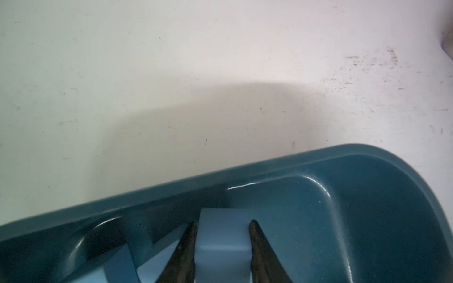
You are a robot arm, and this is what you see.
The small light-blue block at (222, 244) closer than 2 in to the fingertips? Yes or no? Yes.
